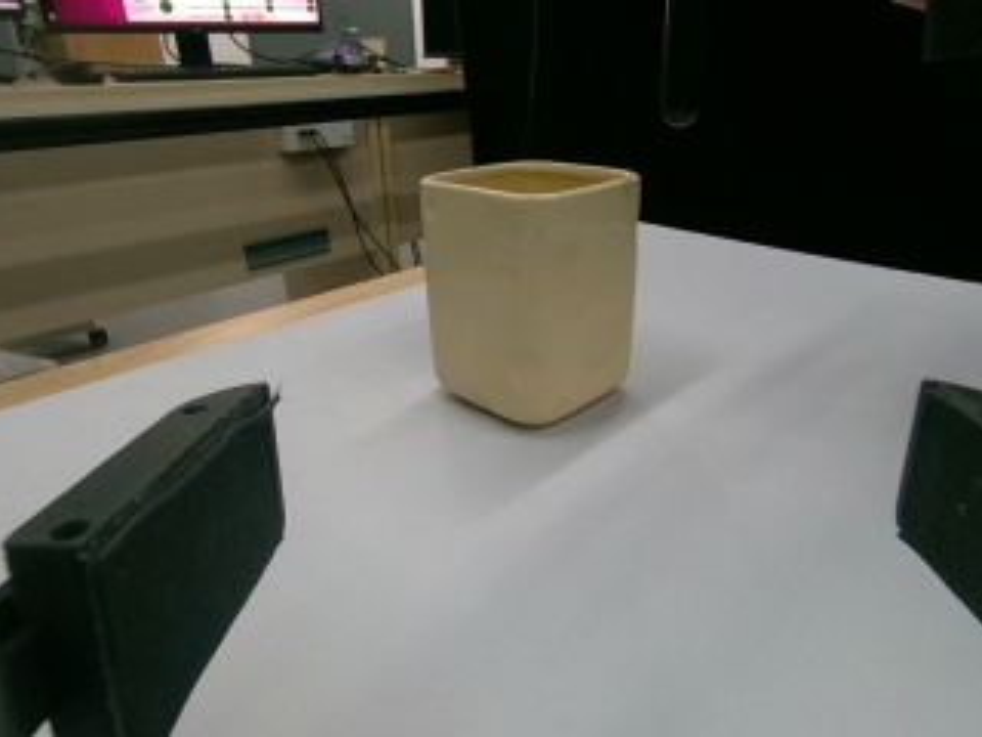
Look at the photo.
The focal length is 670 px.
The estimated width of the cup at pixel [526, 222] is 0.097 m.
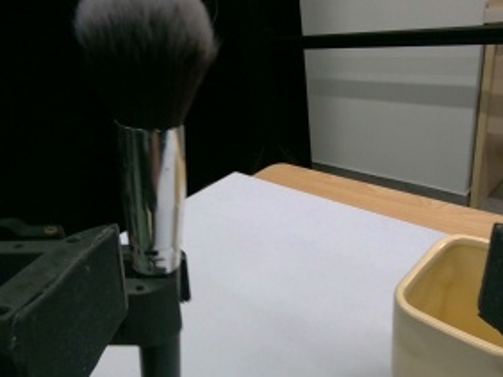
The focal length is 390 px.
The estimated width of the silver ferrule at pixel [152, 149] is 0.018 m.
